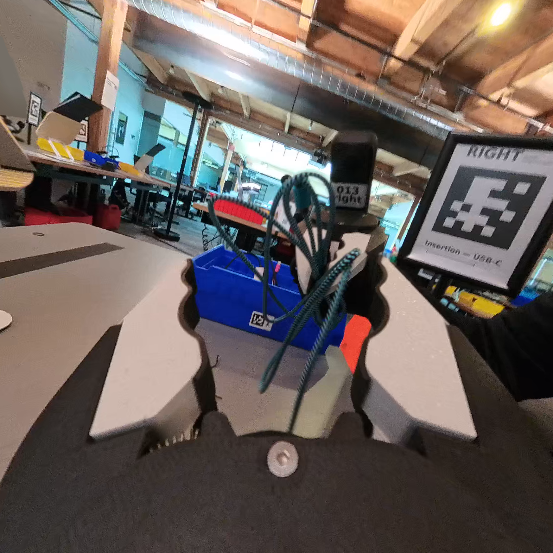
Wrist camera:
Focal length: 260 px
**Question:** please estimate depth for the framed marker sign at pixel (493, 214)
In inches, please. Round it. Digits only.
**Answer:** 21

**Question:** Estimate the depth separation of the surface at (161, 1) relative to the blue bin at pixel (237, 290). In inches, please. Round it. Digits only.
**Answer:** 106

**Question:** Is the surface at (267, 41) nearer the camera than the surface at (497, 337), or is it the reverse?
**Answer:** surface at (497, 337)

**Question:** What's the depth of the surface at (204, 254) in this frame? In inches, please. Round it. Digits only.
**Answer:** 19

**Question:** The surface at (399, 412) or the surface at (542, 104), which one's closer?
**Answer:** surface at (399, 412)

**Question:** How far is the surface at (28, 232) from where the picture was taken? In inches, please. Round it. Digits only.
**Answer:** 23

